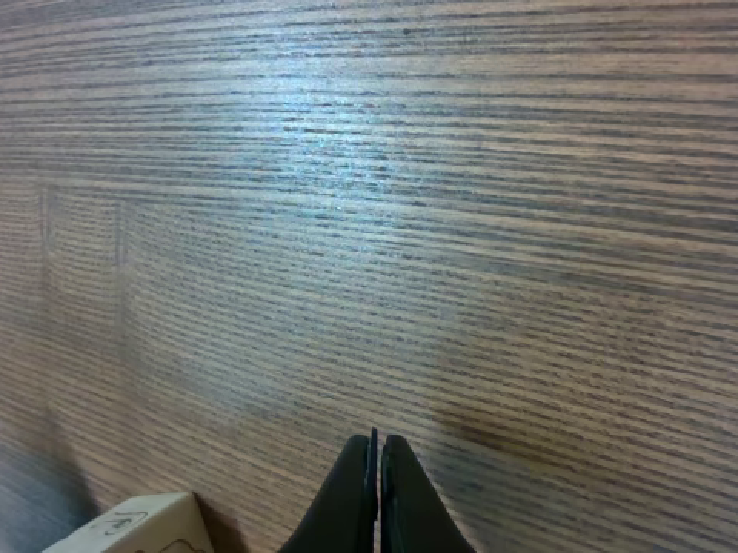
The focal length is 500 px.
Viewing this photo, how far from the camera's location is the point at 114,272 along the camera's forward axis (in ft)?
0.482

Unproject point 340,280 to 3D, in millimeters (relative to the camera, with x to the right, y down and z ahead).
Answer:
(-6, 1, 113)

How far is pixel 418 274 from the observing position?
10.4cm

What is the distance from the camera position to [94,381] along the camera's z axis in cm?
15.8

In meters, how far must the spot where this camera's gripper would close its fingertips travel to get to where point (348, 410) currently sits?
0.023

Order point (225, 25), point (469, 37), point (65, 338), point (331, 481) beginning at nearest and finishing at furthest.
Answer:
point (331, 481) < point (469, 37) < point (225, 25) < point (65, 338)

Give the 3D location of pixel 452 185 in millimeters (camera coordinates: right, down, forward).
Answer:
(17, -18, 98)

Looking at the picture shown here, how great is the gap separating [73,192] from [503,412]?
0.451ft

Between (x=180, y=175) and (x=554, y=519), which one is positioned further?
(x=180, y=175)

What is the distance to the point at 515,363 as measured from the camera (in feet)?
0.319

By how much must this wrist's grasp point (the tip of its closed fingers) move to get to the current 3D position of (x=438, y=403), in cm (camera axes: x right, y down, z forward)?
(1.3, -0.8, 1.1)

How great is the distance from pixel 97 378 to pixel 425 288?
11.4 centimetres

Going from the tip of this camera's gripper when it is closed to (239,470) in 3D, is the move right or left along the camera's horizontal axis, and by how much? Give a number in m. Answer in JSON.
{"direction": "left", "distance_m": 0.036}

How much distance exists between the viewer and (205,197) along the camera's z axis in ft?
0.418

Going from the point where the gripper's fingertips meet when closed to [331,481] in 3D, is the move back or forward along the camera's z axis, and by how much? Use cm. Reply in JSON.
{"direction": "back", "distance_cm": 2.2}

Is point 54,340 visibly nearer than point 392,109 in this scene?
No

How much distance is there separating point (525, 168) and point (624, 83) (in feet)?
0.069

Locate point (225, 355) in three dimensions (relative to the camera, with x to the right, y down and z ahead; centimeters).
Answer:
(-3.8, 2.1, 13.1)

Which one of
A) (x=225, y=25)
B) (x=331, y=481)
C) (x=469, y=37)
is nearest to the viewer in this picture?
(x=331, y=481)

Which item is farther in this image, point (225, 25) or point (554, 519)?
point (225, 25)

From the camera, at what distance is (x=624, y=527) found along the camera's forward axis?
0.302 ft

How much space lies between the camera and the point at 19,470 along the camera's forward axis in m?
0.185

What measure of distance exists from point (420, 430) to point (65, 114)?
5.34 inches

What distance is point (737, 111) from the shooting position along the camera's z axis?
76mm

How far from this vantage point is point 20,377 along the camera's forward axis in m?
0.176

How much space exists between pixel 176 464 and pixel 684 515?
127 mm

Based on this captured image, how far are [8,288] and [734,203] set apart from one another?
0.678 ft
